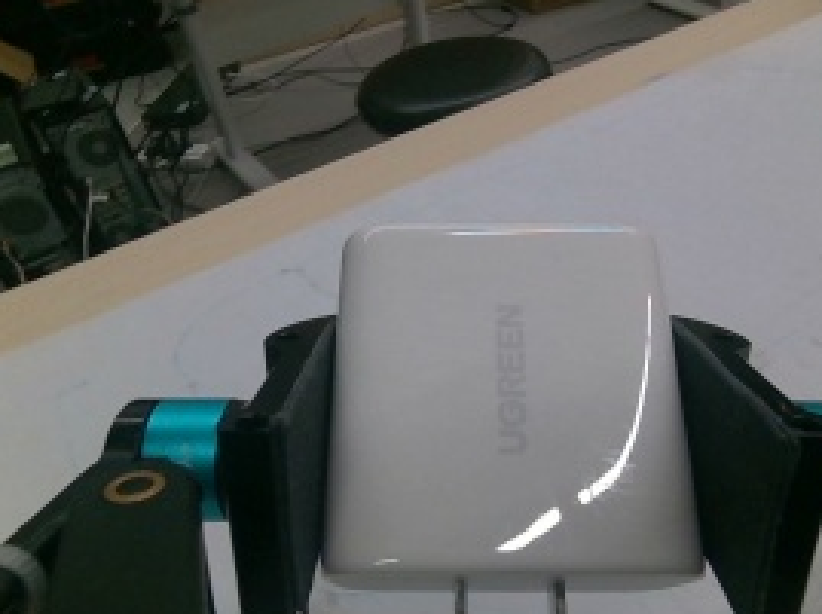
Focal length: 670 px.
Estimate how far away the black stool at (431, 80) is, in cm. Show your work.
Physical size ≈ 30.2 cm
Endpoints: (358, 108), (529, 44)
Size in pixels = √((529 − 358)² + (108 − 44)²) = 183 px
Depth = focal length × physical size / size in pixels = 670 × 30.2 / 183 = 110.6 cm
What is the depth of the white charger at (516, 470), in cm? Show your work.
Physical size ≈ 4.9 cm
Endpoints: (331, 470), (689, 470)
Size in pixels = 689 − 331 = 358 px
Depth = focal length × physical size / size in pixels = 670 × 4.9 / 358 = 9.2 cm
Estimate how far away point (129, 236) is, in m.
1.505
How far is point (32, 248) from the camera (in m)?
1.278
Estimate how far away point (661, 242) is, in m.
0.314
